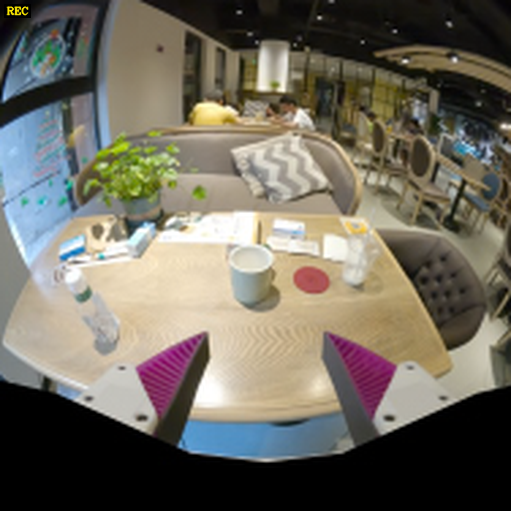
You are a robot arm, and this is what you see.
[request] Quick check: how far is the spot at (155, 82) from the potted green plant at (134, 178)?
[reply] roughly 2.436 metres
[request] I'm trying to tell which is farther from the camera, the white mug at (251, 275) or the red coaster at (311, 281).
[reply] The red coaster is the farther one.
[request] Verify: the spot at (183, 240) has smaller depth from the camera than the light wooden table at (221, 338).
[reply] Nope
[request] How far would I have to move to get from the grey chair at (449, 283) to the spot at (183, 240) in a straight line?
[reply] Best guess: 0.989 metres.
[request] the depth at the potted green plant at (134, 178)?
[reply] Estimated at 0.569 metres.
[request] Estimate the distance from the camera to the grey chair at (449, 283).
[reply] About 0.701 metres.
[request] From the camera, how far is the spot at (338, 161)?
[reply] Somewhere near 1.328 metres.
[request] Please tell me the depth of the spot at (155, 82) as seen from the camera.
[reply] It's about 2.014 metres away.
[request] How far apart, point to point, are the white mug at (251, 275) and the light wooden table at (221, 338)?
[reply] Estimated: 0.133 metres.
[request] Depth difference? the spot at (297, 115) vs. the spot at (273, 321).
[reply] Looks like 1.953 metres.
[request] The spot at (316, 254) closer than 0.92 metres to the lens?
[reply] Yep
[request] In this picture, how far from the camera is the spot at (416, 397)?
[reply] Around 0.066 metres.
